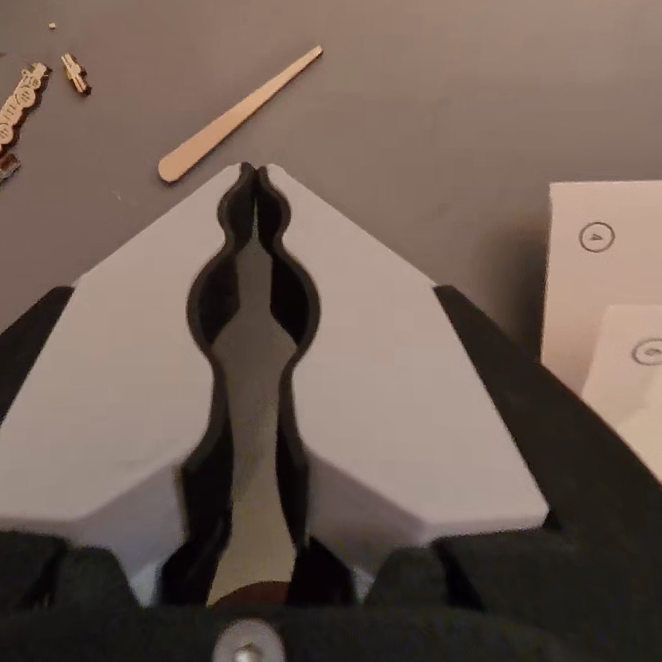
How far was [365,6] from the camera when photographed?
0.487 feet

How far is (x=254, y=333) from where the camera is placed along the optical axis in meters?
0.17

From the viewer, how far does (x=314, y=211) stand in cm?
11.2

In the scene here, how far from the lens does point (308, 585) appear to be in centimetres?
18.4

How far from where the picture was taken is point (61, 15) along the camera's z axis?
152 mm

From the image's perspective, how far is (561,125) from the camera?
6.02 inches

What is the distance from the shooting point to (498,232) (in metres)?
0.16

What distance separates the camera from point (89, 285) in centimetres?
9.1
